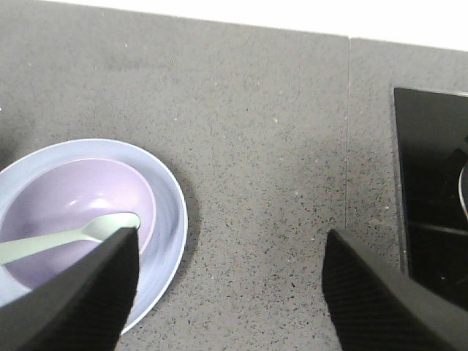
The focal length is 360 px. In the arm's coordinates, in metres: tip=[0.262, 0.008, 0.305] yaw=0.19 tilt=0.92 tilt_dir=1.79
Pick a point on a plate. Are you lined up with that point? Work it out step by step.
Plate: at (159, 259)
Where the gripper would land if lowered vertically: (235, 338)
Error right in the picture ≈ -0.074 m
Error up in the picture ≈ 0.067 m
Picture right, in the arm's axes = (cos(yaw), sin(yaw)) = (cos(0.19), sin(0.19)) = (0.982, 0.189)
Picture up, in the arm's axes = (-sin(yaw), cos(yaw)) = (-0.189, 0.982)
Move = error right × picture right + error up × picture up = -0.074 × (0.982, 0.189) + 0.067 × (-0.189, 0.982) = (-0.085, 0.052) m
New position = tip + move = (0.262, 0.008) + (-0.085, 0.052) = (0.177, 0.060) m
Distance to move = √((-0.085)² + 0.052²) = 0.100 m
Lined up (within 0.02 m)? 0.100 ≥ 0.02, so no
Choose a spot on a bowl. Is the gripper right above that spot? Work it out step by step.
Bowl: at (83, 189)
Where the gripper would land if lowered vertically: (235, 338)
Error right in the picture ≈ -0.157 m
Error up in the picture ≈ 0.134 m
Picture right, in the arm's axes = (cos(yaw), sin(yaw)) = (cos(0.19), sin(0.19)) = (0.982, 0.189)
Picture up, in the arm's axes = (-sin(yaw), cos(yaw)) = (-0.189, 0.982)
Move = error right × picture right + error up × picture up = -0.157 × (0.982, 0.189) + 0.134 × (-0.189, 0.982) = (-0.179, 0.102) m
New position = tip + move = (0.262, 0.008) + (-0.179, 0.102) = (0.083, 0.110) m
Distance to move = √((-0.179)² + 0.102²) = 0.206 m
Lined up (within 0.02 m)? 0.206 ≥ 0.02, so no
